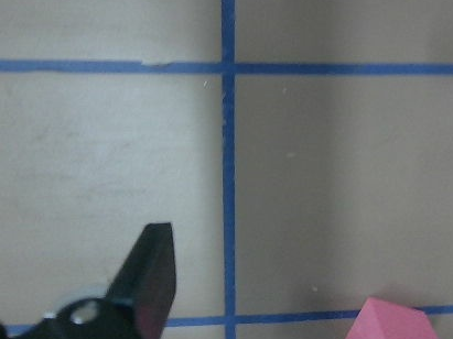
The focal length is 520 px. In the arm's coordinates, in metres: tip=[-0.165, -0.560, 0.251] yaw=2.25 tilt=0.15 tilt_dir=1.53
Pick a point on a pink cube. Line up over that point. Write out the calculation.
Pink cube: at (390, 338)
Spot straight below the gripper: (275, 61)
Gap right in the image ≈ 0.085 m
Gap up in the image ≈ -0.231 m
Image right, in the arm's axes = (cos(yaw), sin(yaw)) = (cos(2.25), sin(2.25)) = (-0.628, 0.778)
Image up, in the arm's axes = (-sin(yaw), cos(yaw)) = (-0.778, -0.628)
Move = gap right · image right + gap up · image up = 0.085 · (-0.628, 0.778) + (-0.231) · (-0.778, -0.628) = (0.126, 0.211) m
New position = tip + move = (-0.165, -0.560) + (0.126, 0.211) = (-0.039, -0.349) m
Length of the move = √(0.126² + 0.211²) = 0.246 m
Lined up before moving (within 0.02 m)? 0.246 ≥ 0.02, so no
